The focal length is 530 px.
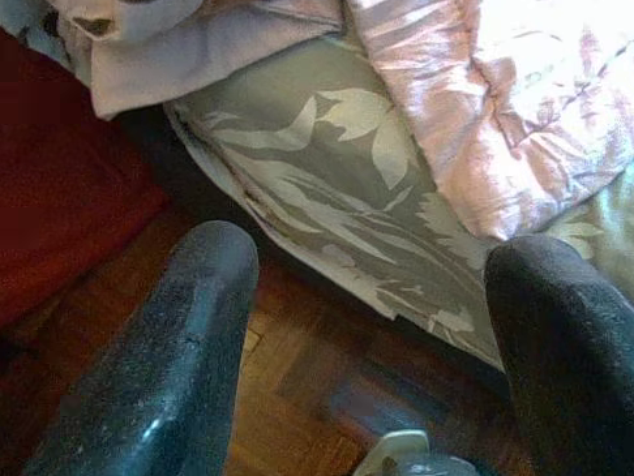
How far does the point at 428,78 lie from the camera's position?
0.285 meters

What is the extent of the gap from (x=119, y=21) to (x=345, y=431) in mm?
520

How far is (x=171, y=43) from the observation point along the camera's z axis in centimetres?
30.1

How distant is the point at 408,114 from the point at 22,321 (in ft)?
1.913

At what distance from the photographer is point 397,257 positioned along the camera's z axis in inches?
16.14

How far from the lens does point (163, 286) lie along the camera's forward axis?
76 mm

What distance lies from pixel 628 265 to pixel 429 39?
0.170 m

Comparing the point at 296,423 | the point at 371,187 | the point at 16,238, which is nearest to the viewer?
the point at 371,187

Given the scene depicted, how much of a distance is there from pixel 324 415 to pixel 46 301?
37.6 cm

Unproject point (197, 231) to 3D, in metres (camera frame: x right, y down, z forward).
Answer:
(-0.023, -0.001, 0.099)

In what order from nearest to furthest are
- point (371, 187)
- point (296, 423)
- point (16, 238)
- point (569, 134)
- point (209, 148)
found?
point (569, 134) < point (371, 187) < point (209, 148) < point (16, 238) < point (296, 423)

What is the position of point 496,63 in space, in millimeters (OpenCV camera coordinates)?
(96, -95, 277)

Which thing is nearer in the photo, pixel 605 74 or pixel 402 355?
pixel 605 74

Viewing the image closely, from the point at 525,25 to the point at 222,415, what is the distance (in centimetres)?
27.8

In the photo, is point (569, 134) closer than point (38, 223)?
Yes

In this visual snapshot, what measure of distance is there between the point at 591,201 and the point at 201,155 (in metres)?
0.311

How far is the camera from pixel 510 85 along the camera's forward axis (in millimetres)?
277

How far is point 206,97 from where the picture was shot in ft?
1.164

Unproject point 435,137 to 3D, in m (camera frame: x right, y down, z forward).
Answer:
(0.065, -0.056, 0.289)

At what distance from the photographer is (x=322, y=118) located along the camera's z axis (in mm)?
322

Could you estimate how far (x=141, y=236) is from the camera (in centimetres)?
69.6

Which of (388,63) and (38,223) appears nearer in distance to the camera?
(388,63)

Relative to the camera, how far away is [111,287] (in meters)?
0.679
